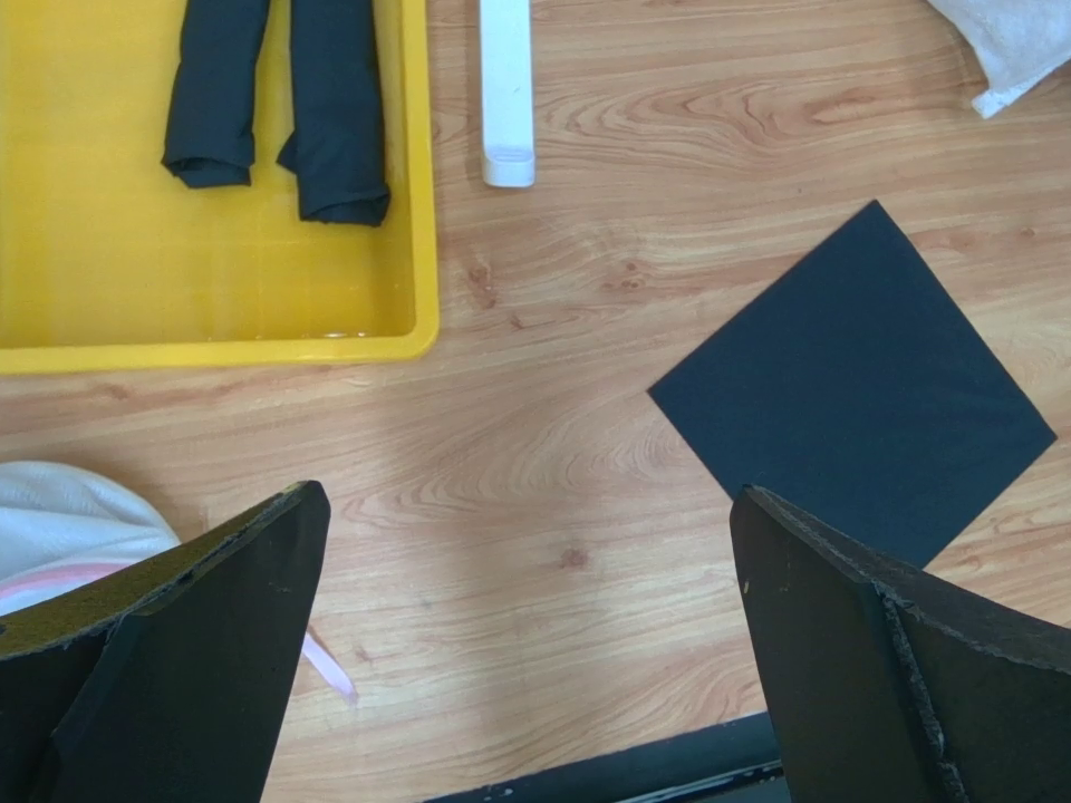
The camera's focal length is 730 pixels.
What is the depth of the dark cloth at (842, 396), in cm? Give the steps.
Actual size ≈ 19.8 cm
Opposite edges: (759, 296), (956, 534)
Size in pixels = √((956 - 759)² + (534 - 296)²) = 309 px
Depth = focal length × actual size / size in pixels = 730 × 19.8 / 309 = 46.8 cm
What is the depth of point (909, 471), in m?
0.46
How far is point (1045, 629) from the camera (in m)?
0.08
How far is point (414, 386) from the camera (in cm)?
41.8
